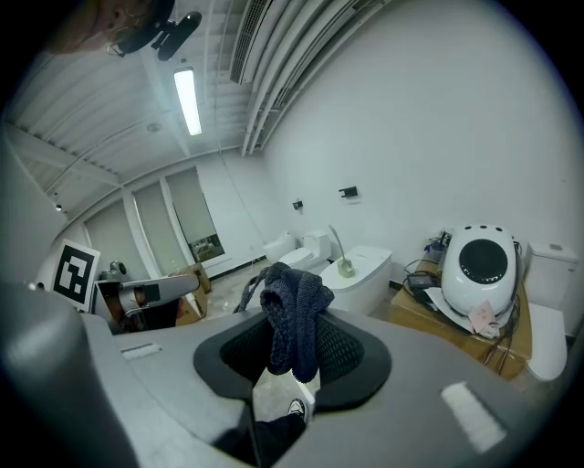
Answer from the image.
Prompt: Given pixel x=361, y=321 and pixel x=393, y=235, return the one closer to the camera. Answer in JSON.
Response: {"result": "pixel x=361, y=321"}

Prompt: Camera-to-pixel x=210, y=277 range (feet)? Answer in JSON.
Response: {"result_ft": 9.3}

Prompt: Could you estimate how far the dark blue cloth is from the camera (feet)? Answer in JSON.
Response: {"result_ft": 0.3}

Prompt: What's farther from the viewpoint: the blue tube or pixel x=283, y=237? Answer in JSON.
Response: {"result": null}

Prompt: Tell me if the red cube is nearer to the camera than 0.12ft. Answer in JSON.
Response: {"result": null}

